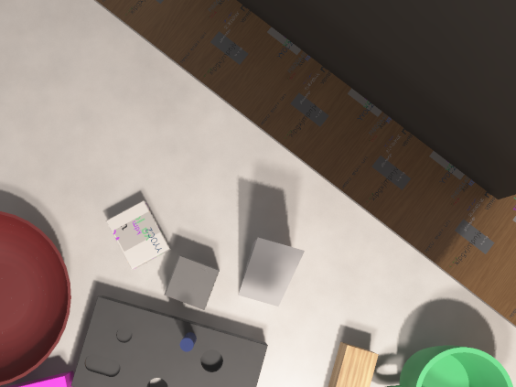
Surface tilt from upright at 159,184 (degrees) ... 90°
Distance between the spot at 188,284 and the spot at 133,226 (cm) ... 9 cm
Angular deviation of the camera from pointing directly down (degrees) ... 8°
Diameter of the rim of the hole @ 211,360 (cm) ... 2 cm
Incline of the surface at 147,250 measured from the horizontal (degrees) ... 0°
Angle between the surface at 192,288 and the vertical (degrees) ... 90°
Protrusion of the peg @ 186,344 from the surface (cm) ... 7 cm
